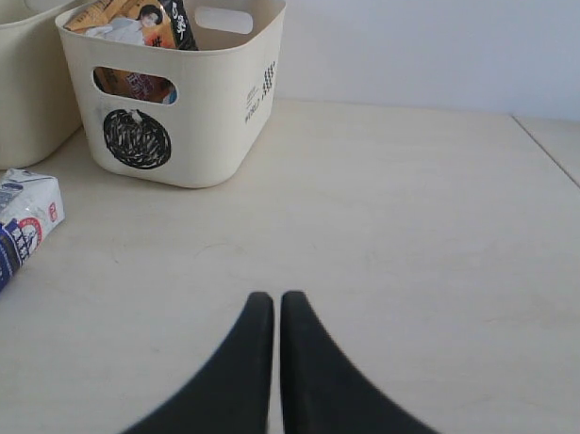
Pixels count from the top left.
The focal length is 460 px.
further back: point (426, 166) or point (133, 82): point (426, 166)
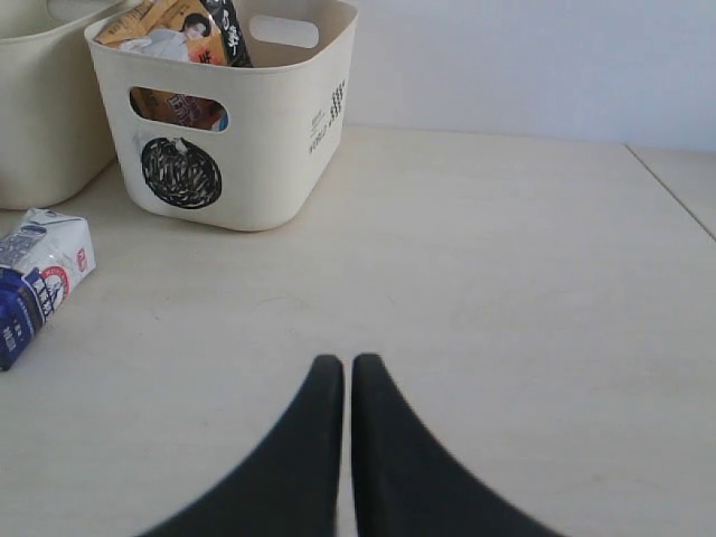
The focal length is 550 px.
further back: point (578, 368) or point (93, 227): point (93, 227)
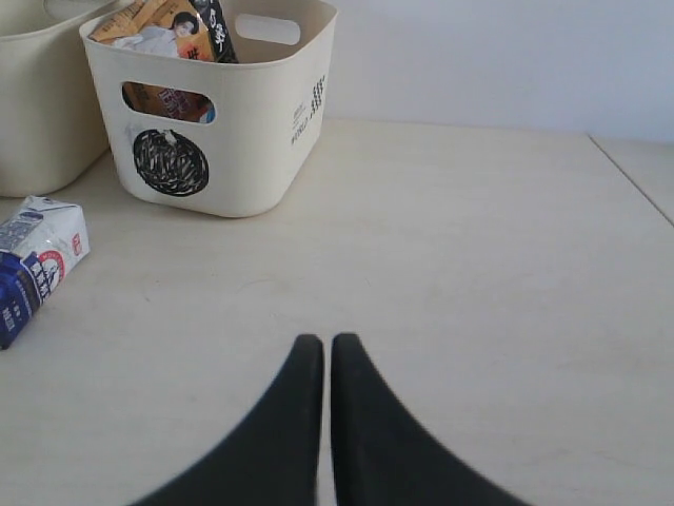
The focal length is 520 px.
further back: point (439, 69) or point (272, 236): point (439, 69)
